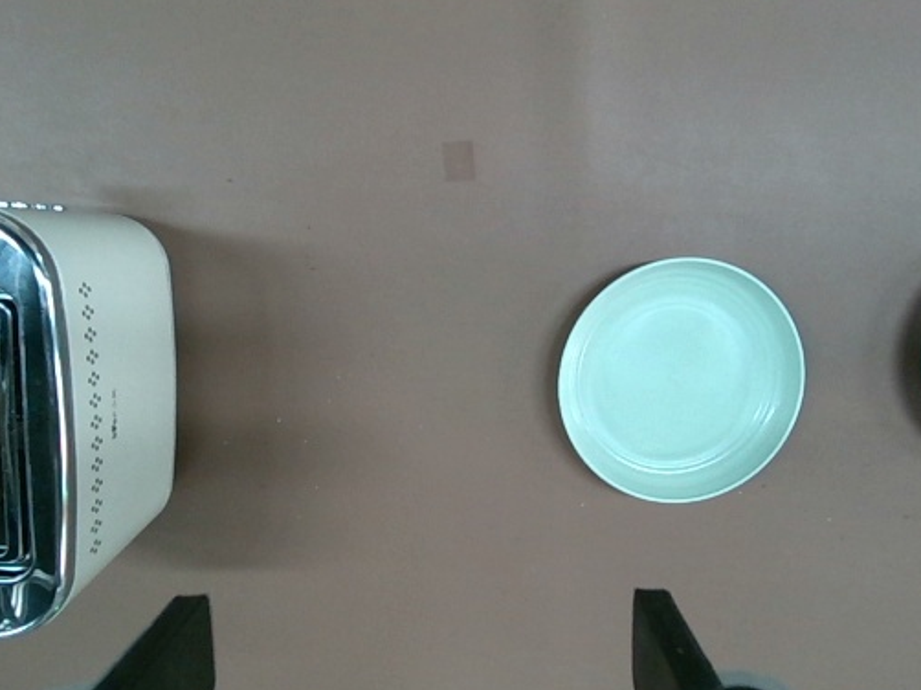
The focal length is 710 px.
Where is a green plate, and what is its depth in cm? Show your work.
Pixel: (683, 358)
Endpoints: (592, 469), (771, 290)
Apparent span = √((771 − 592)² + (469 − 290)²) = 253 px
Real span ≈ 20.0 cm
Distance = focal length × real span / apparent span = 710 × 20.0 / 253 = 56.1 cm
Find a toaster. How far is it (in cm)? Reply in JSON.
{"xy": [28, 355], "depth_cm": 37.8}
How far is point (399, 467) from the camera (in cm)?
58.6
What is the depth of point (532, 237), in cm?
56.4
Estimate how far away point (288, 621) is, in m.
0.60
